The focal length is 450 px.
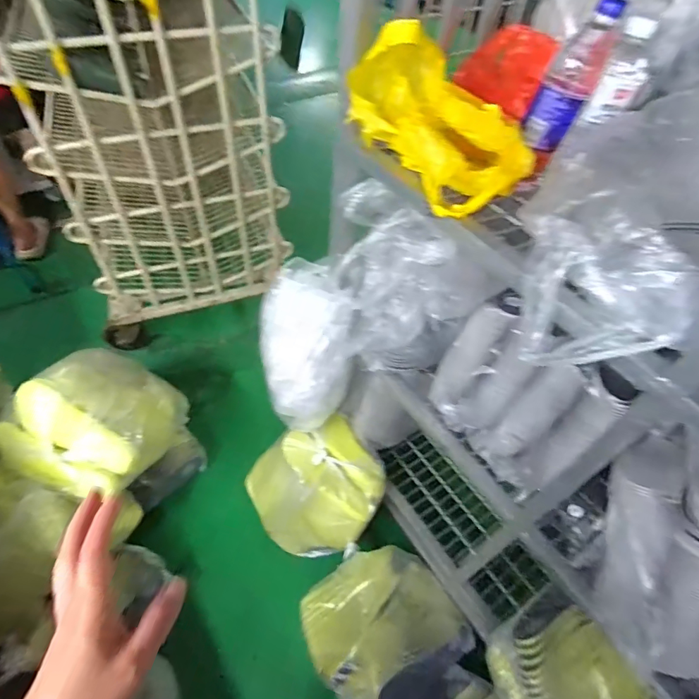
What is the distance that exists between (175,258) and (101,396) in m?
0.528

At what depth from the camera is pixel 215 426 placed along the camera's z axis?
5.230 feet

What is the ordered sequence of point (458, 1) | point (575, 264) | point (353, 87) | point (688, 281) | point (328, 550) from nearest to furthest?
point (688, 281) → point (575, 264) → point (353, 87) → point (458, 1) → point (328, 550)

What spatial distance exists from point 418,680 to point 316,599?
26.3 centimetres

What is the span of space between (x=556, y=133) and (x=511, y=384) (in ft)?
1.177

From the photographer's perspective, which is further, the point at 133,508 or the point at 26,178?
the point at 26,178

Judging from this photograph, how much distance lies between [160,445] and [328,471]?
17.37 inches

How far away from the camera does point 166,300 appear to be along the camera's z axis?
56.70 inches

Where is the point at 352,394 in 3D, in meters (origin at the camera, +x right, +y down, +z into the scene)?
(0.005, 0.112, 1.118)

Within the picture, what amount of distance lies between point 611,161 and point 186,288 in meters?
1.260

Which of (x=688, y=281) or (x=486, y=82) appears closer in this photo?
(x=688, y=281)

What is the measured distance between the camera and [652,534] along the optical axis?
0.541m

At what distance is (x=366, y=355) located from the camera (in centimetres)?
88.0

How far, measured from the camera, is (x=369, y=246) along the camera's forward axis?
0.763 meters

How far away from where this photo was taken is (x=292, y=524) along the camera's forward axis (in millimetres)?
1148

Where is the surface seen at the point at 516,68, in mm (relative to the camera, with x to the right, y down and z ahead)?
(236, -398, 631)

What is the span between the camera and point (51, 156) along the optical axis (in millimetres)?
1006

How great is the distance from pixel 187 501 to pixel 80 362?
0.682 m

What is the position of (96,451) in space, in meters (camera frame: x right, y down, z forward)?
(-0.535, 0.215, 0.928)

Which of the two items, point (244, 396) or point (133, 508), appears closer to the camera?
point (133, 508)

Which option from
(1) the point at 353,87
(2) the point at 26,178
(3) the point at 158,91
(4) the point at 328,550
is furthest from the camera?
(2) the point at 26,178

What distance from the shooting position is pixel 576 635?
2.695 feet

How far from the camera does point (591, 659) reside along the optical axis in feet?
2.620
